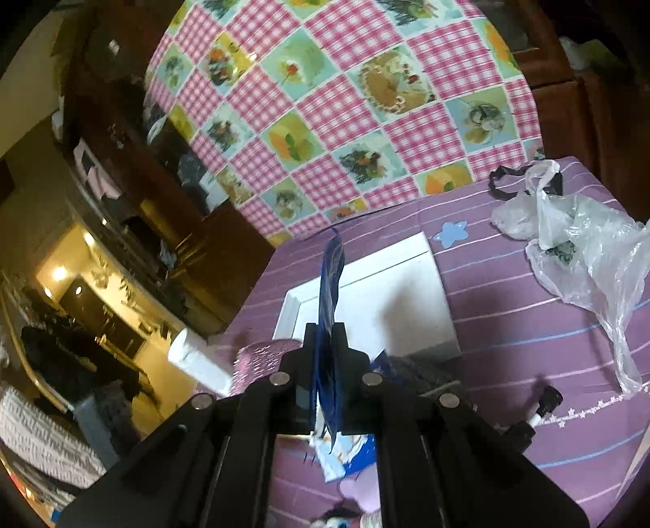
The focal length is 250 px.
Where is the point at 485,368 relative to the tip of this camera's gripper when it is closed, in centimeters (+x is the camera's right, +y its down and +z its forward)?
(16.3, 6.4, 6.6)

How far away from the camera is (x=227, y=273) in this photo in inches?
42.48

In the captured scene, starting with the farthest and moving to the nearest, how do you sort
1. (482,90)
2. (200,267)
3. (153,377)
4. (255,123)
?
(153,377)
(200,267)
(255,123)
(482,90)

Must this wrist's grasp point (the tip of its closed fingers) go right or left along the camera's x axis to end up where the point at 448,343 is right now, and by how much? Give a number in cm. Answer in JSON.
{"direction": "right", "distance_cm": 12.1}

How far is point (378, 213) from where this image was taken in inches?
21.44

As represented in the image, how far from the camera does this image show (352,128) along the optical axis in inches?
16.44

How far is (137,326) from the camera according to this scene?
3.462 metres

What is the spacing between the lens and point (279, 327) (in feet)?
1.340

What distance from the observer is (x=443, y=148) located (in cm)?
39.2

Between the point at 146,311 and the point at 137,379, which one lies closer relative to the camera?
the point at 137,379

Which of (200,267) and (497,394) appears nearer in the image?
(497,394)

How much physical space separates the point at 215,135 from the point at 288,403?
638 mm

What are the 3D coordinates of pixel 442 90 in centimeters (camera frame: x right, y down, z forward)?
(20.0, -29.3, 30.1)

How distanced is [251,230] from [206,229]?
24.6cm

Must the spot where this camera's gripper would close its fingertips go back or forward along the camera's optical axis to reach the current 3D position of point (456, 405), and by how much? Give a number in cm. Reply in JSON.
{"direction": "back", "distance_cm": 6.7}

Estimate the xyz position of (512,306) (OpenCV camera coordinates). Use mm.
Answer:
(214, 43, 217)

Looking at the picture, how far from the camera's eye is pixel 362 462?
6.97 inches

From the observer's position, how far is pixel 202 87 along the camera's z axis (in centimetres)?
41.6

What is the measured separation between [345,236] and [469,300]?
34.8 cm

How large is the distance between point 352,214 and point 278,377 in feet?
1.790

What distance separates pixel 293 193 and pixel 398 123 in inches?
12.24

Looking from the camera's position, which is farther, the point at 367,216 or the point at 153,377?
the point at 153,377

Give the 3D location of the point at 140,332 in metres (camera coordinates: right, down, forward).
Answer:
(-3.245, 1.170, 3.490)

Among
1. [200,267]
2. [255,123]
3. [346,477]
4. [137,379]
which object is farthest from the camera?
[137,379]

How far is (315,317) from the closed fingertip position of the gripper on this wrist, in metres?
0.303

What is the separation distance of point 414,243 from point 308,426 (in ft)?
1.126

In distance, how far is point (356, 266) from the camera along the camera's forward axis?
0.411 m
